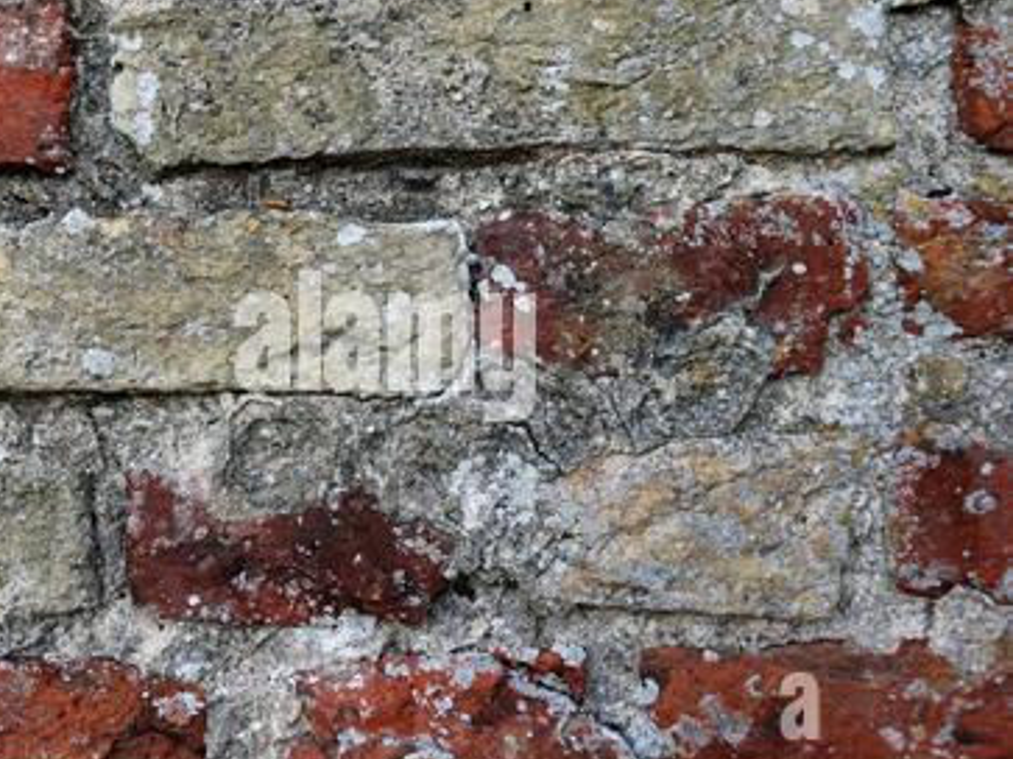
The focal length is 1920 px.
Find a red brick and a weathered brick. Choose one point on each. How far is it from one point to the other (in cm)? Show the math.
Red brick: at (685, 280), depth ≈ 55.9 cm
Weathered brick: at (509, 73), depth ≈ 56.3 cm
Difference in the image plane ≈ 7.9 cm
Depth difference = 56.3 − 55.9 = 0.4 cm
Distance = √(difference in the image plane² + depth difference²) = √(7.9² + 0.4²) = 7.9 cm
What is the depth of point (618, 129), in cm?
56.0
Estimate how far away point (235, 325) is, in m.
0.57
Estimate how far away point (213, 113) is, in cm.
57.1
